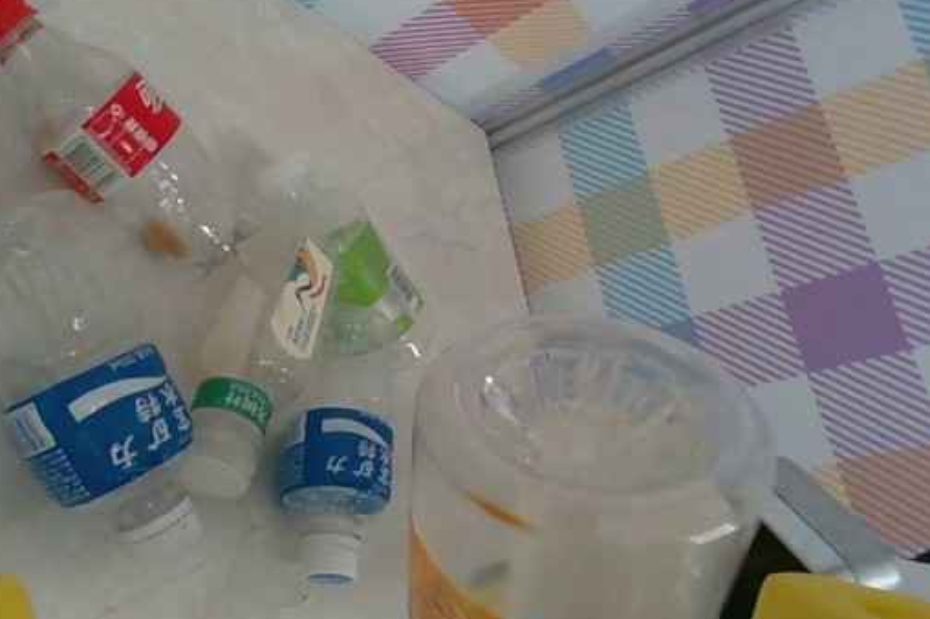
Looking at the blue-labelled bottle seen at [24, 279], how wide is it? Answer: 6.3 cm
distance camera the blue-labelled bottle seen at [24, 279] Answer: 26.9 cm
